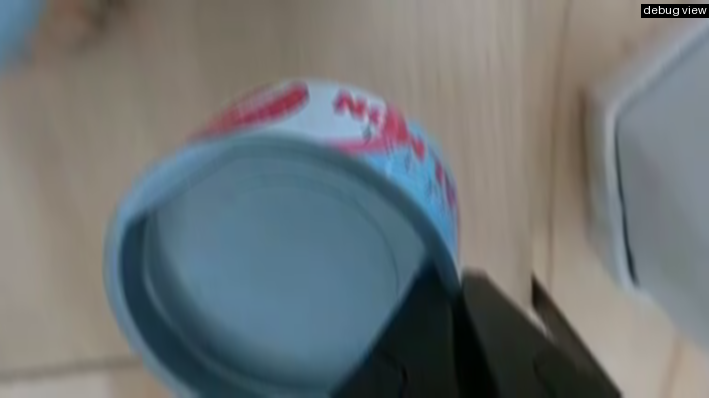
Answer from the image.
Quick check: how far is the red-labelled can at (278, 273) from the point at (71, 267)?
Looks like 3.9 inches.
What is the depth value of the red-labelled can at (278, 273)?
Around 4.5 inches.
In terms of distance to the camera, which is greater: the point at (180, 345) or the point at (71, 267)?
That would be the point at (71, 267).
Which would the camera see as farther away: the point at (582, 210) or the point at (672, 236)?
It's the point at (582, 210).
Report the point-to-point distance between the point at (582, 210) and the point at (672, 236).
Roughly 3.3 inches in a straight line.
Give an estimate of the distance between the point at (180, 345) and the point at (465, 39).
About 4.4 inches apart.
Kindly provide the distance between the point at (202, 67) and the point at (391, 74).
It's about 2.1 inches.
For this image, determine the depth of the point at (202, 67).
6.6 inches.
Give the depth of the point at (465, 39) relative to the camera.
6.8 inches.
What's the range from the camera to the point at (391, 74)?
6.8 inches from the camera.
